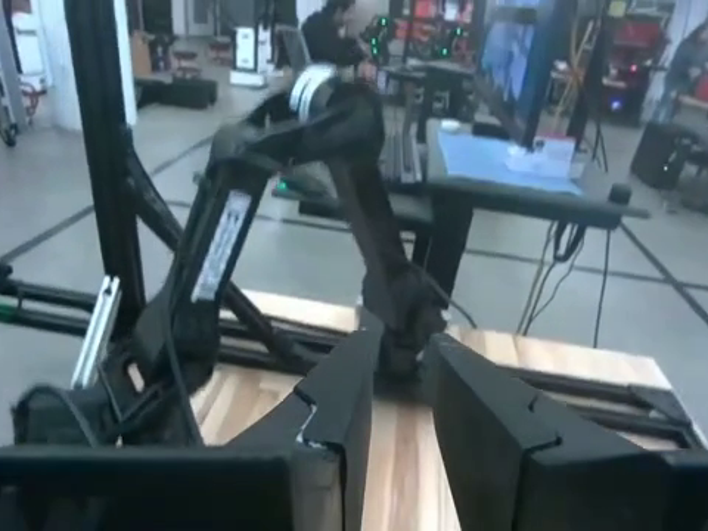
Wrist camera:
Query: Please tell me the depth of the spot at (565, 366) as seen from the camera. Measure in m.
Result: The depth is 0.697 m.
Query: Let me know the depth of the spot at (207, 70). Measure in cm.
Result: I'd estimate 462.1 cm.
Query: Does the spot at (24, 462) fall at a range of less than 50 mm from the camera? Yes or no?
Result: yes
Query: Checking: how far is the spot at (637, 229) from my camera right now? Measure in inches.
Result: 145.4 in, roughly.
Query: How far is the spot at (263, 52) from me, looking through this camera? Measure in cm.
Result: Around 447.4 cm.
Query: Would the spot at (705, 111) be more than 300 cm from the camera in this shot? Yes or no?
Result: yes
